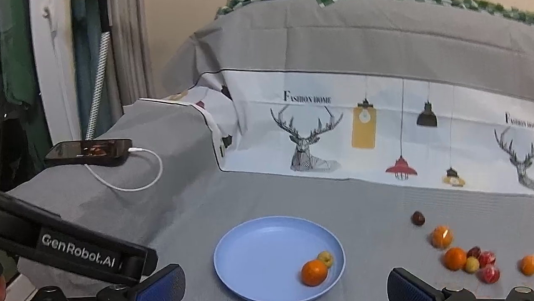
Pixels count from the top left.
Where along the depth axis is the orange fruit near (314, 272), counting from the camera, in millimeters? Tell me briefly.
The distance between the lens and the orange fruit near (314, 272) is 425 mm.

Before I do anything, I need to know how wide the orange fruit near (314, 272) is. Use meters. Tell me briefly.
The breadth of the orange fruit near (314, 272) is about 0.037 m.

